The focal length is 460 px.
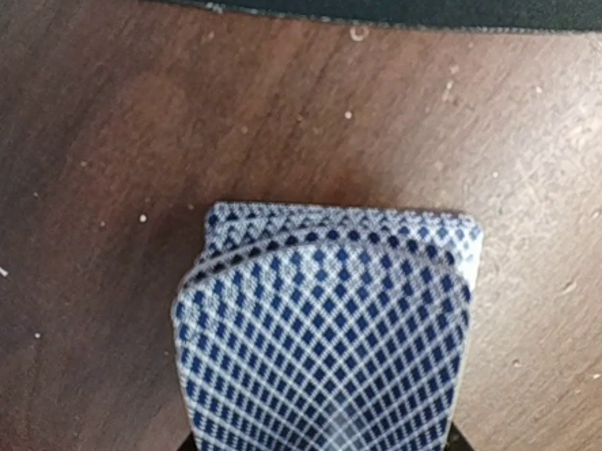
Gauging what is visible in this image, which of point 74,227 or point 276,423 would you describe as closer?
point 276,423

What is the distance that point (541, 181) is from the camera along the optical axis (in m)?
0.10

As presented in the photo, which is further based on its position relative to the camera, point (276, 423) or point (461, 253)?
point (461, 253)

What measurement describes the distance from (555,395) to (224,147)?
4.52 inches

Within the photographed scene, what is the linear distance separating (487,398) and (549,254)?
4.4 centimetres

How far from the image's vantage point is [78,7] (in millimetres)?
93

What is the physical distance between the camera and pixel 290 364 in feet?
0.22

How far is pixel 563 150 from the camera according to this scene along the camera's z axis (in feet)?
0.31

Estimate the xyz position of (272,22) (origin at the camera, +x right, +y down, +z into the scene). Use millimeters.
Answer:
(-6, -44, 92)

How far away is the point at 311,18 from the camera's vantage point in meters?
0.09

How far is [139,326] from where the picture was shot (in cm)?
11.5

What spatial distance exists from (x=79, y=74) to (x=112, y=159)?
0.074ft

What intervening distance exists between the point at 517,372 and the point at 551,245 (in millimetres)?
38

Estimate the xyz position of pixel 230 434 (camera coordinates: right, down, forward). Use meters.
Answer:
(-0.011, 0.033, 0.066)

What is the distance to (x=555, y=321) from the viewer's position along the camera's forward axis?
0.353ft

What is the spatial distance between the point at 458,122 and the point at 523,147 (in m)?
0.02

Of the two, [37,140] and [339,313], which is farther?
[37,140]

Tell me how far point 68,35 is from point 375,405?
10.4 cm

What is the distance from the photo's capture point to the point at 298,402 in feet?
0.23

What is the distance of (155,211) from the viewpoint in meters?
0.11

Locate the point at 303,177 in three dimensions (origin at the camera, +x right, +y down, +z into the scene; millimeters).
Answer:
(1, -11, 101)
